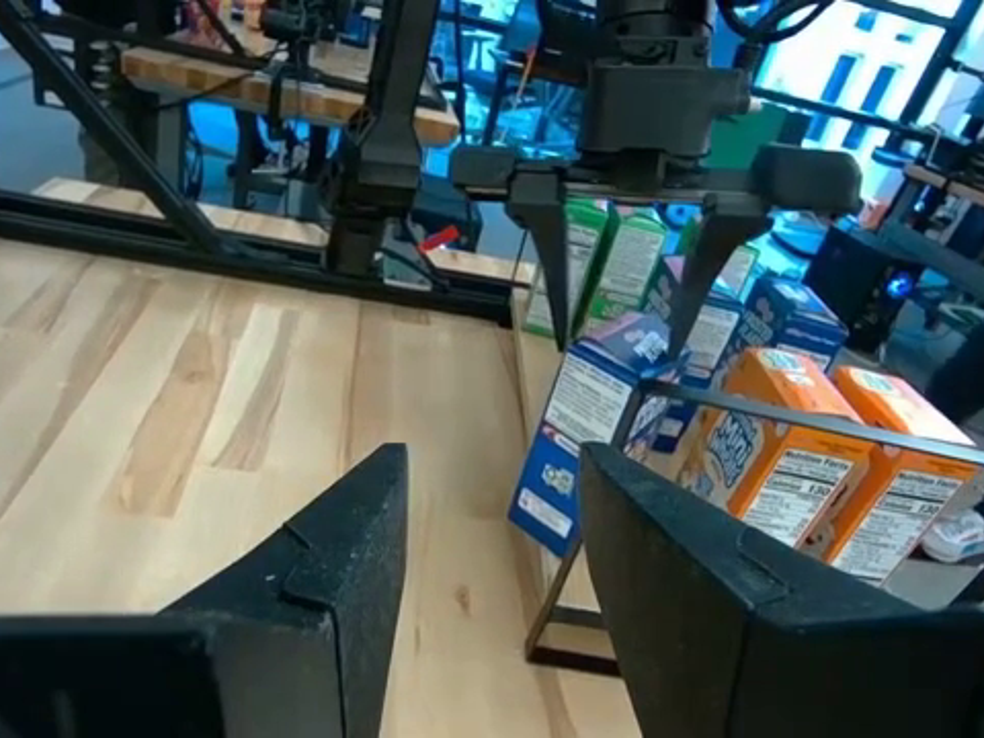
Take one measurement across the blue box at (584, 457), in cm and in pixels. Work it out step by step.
Physical span ≈ 13.6 cm
Endpoints: (548, 549), (642, 314)
Apparent span = √((642 - 548)² + (549 - 314)²) = 253 px
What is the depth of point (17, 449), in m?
0.406
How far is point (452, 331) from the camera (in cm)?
67.5
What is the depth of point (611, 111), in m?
0.297
